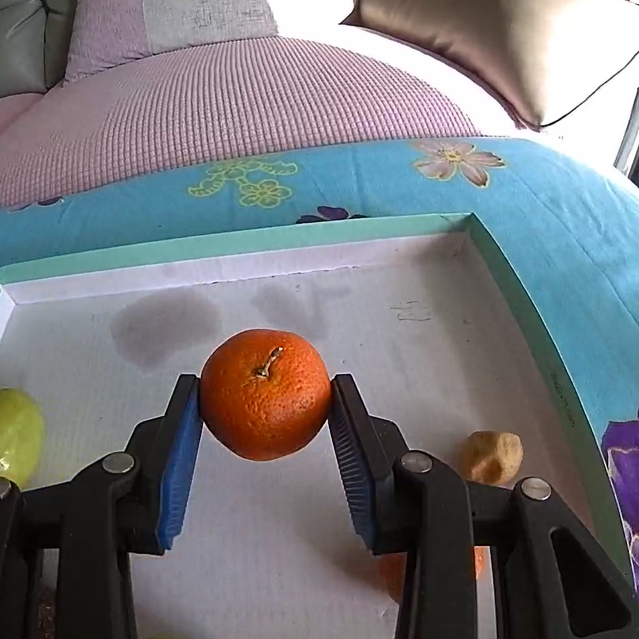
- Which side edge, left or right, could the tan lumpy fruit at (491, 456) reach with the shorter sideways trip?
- right
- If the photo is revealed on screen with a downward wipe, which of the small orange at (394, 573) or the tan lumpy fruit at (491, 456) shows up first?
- the tan lumpy fruit
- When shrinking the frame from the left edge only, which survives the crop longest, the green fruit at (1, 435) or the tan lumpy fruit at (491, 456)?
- the tan lumpy fruit
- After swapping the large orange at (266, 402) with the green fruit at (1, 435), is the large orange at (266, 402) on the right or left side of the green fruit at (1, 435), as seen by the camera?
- left
